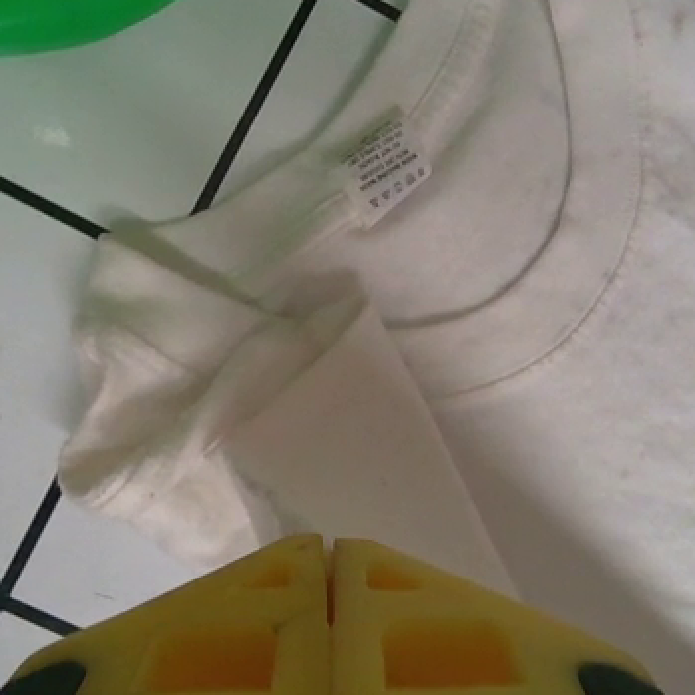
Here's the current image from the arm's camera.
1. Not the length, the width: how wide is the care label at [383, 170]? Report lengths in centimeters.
roughly 2.7 centimeters
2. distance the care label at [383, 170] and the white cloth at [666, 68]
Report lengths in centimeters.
roughly 10.1 centimeters
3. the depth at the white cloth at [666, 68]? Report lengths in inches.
roughly 9.9 inches
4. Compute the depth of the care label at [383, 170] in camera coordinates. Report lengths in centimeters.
roughly 23.4 centimeters
